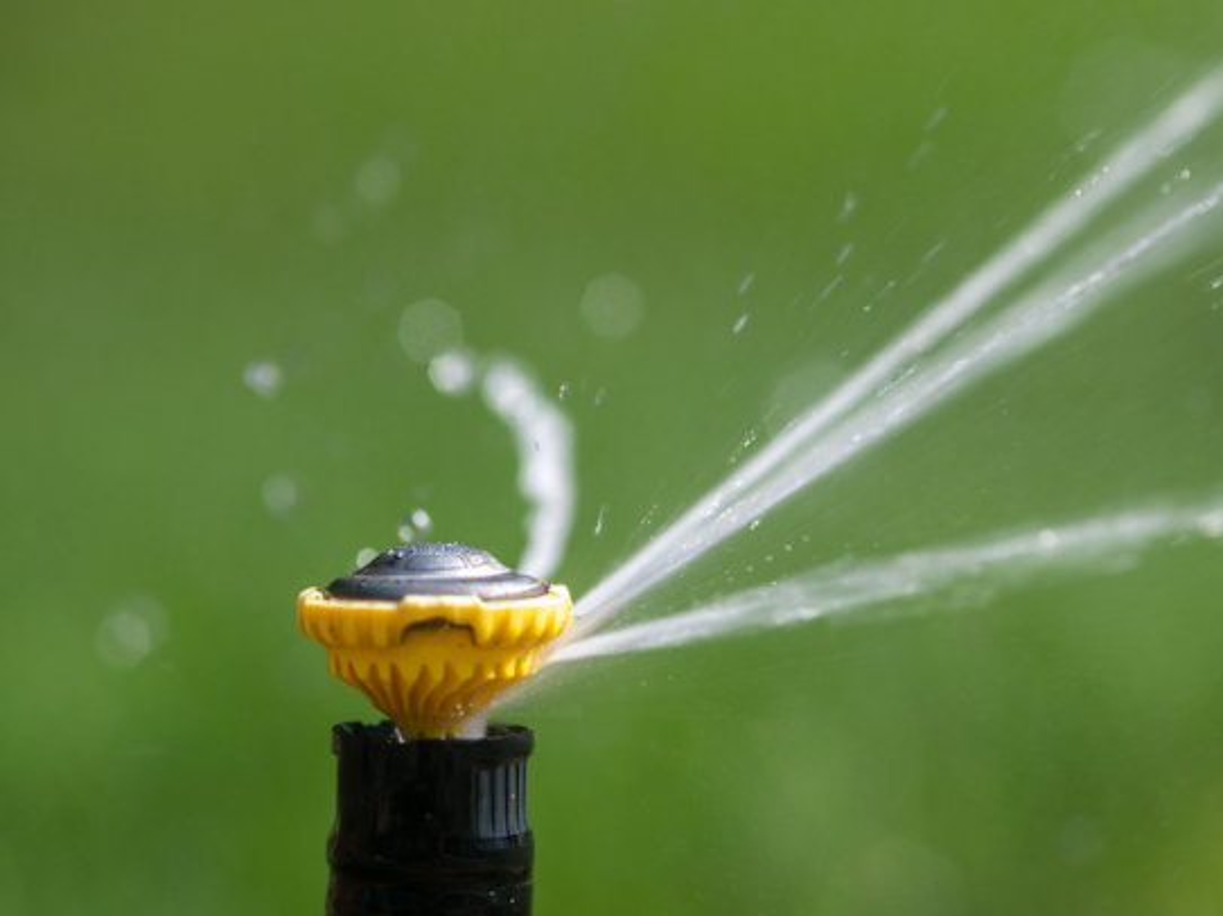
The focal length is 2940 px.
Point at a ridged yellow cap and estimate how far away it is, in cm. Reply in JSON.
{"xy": [434, 632], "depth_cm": 31.4}
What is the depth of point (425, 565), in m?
0.324
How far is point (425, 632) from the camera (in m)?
0.314
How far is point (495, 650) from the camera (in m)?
0.317
